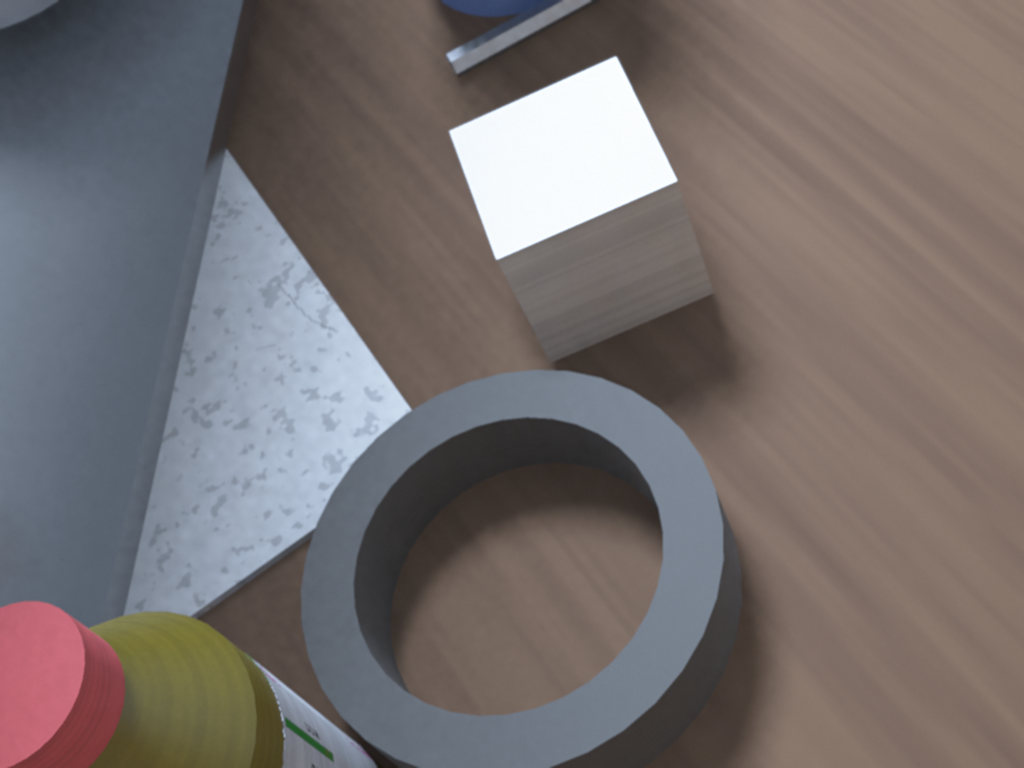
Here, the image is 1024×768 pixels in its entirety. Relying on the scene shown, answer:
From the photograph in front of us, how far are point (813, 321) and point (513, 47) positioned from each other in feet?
0.488

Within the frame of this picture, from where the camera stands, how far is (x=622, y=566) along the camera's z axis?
1.154ft

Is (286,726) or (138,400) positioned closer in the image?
(286,726)

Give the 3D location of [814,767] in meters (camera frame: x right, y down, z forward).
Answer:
(0.066, 0.084, 0.312)

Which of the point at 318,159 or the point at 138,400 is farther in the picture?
the point at 318,159

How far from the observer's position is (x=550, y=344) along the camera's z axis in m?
0.384

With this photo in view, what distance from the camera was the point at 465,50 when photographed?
455 millimetres

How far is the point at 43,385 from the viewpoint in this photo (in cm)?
42.8

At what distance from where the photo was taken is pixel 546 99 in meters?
0.375

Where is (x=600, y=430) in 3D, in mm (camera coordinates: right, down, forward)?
(21, 11, 346)

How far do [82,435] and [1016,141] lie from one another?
10.70 inches

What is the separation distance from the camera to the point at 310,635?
340 mm

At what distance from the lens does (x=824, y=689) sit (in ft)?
1.052

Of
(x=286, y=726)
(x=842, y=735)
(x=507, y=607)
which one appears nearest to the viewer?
(x=286, y=726)

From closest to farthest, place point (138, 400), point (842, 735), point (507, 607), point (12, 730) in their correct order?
point (12, 730)
point (842, 735)
point (507, 607)
point (138, 400)

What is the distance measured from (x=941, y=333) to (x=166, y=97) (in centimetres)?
26.8

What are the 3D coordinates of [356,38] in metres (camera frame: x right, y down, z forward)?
(-0.053, -0.117, 0.486)

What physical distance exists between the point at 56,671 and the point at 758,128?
0.843ft

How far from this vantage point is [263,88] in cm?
48.7

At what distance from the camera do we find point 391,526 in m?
0.362

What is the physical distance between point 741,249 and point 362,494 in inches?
4.86

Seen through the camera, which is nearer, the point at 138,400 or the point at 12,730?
the point at 12,730

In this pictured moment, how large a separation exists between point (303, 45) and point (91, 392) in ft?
0.486
